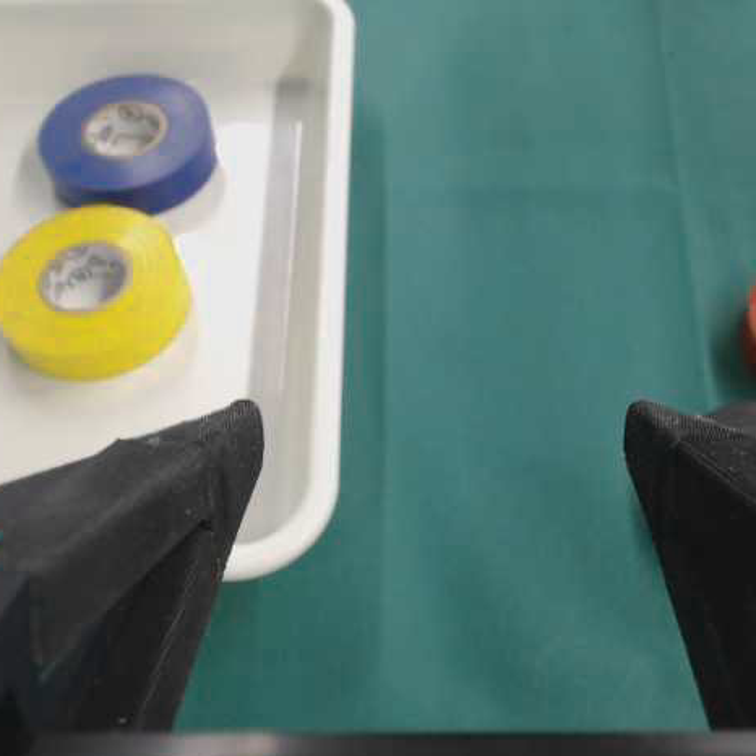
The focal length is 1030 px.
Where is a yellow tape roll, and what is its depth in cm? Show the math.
Position in the image: (90, 292)
Edge pixels: (0, 329), (177, 260)
Size in pixels = √((177 - 0)² + (329 - 260)²) = 190 px
Physical size ≈ 7.2 cm
Depth = focal length × physical size / size in pixels = 1030 × 7.2 / 190 = 39.0 cm
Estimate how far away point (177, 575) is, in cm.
13.7
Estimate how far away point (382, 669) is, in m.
0.342
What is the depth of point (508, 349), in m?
0.411
